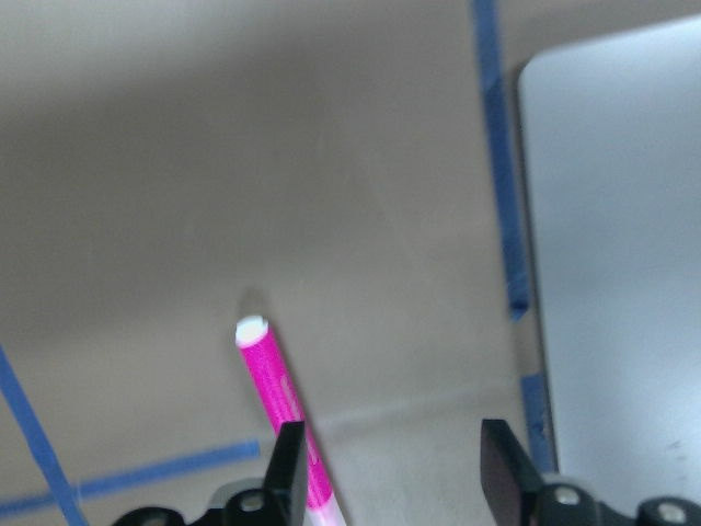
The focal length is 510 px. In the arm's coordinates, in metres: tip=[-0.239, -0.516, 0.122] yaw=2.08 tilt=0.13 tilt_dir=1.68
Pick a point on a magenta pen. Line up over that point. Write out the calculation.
Magenta pen: pixel (256, 344)
Going straight down, the gripper lands at: (352, 338)
Gap right in the image ≈ -0.050 m
Gap up in the image ≈ 0.001 m
Image right, in the arm's axes = (cos(yaw), sin(yaw)) = (cos(2.08), sin(2.08)) = (-0.487, 0.873)
Image up, in the arm's axes = (-sin(yaw), cos(yaw)) = (-0.873, -0.487)
Move = gap right × image right + gap up × image up = -0.050 × (-0.487, 0.873) + 0.001 × (-0.873, -0.487) = (0.023, -0.044) m
Target = tip + move = (-0.239, -0.516) + (0.023, -0.044) = (-0.216, -0.560) m
Length of the move = √(0.023² + (-0.044)²) = 0.050 m
Lined up before moving (within 0.02 m)? 0.050 ≥ 0.02, so no
